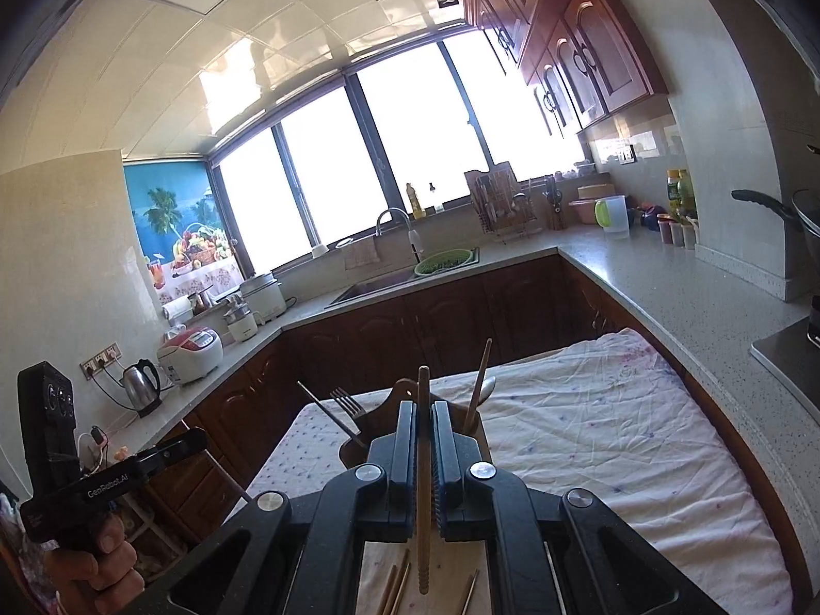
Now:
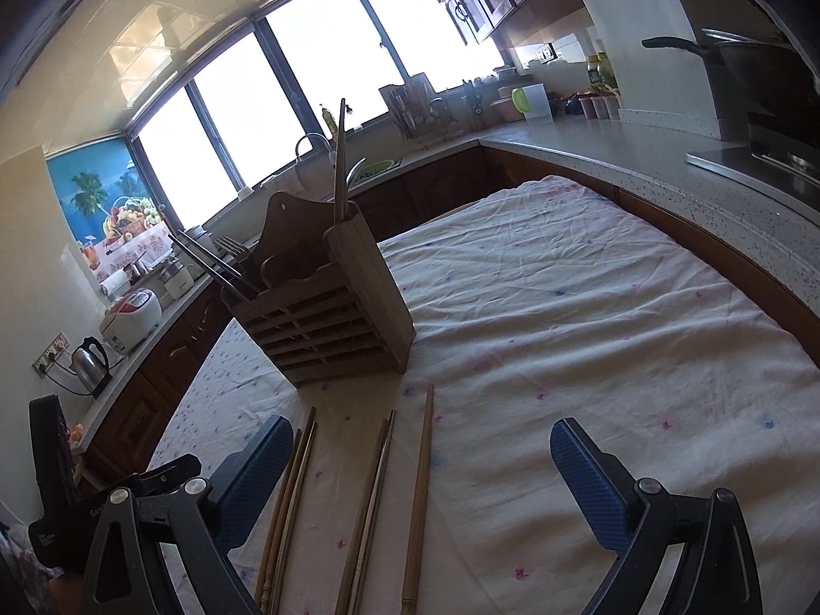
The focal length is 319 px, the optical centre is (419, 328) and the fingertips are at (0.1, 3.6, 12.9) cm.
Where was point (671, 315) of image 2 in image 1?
[692, 524]
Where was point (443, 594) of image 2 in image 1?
out of view
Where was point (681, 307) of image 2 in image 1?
[702, 516]
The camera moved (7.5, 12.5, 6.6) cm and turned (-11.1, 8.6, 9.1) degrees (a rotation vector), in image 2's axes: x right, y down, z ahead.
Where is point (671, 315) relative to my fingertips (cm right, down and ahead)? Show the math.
Match in image 1: (692, 524)
Lens distortion: too large to triangulate
Depth ≈ 19.4 cm
Right of the camera ≈ 20.0 cm
Down from the camera ≈ -1.0 cm
From the fingertips = (right, down, depth) − fingertips = (20.0, -1.0, 19.4) − (0.1, 3.6, 12.9) = (19.9, -4.6, 6.5) cm
Between the fingers? no
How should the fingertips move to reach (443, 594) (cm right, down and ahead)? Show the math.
Match in image 1: out of view, so can't triangulate
Depth ≈ 12.4 cm
Right of the camera ≈ 1.2 cm
Down from the camera ≈ 14.1 cm
From the fingertips = (right, down, depth) − fingertips = (1.2, 14.1, 12.4) − (0.1, 3.6, 12.9) = (1.1, 10.5, -0.5) cm
Between the fingers? no
